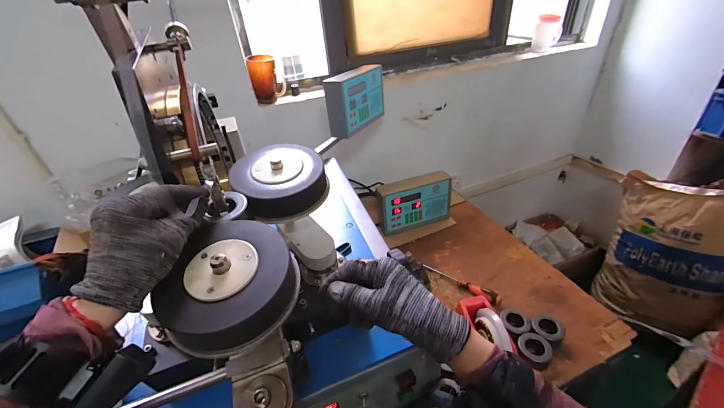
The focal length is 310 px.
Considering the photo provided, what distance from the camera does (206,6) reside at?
29.98 inches

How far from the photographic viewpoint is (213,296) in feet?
0.94

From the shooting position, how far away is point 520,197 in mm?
1497

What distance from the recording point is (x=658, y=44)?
114.0 centimetres

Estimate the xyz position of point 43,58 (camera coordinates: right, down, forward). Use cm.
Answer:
(-72.2, -32.9, 69.8)

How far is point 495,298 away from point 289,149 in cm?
57.4

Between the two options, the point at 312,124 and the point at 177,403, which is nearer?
the point at 177,403

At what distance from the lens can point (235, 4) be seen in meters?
0.81

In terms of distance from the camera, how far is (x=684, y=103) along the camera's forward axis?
1.05 metres

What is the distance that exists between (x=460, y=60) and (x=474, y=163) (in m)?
0.42

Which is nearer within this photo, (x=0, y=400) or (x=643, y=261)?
(x=0, y=400)

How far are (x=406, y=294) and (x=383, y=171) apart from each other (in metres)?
0.92

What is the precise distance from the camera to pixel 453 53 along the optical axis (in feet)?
3.61

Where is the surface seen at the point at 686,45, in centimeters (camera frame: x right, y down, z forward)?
(111.4, -54.3, 105.5)

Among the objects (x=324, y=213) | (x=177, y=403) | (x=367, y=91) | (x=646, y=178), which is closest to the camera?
(x=177, y=403)

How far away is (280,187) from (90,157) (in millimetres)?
714

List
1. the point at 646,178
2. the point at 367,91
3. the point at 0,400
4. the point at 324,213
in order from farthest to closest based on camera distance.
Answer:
the point at 646,178, the point at 367,91, the point at 324,213, the point at 0,400

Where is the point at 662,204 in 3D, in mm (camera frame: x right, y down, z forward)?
(1012, 1, 1037)

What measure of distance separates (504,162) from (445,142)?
0.28 metres

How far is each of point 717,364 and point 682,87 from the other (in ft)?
3.21

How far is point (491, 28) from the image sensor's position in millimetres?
1107

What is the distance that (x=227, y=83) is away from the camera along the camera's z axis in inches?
32.77

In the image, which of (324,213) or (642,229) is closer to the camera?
(324,213)
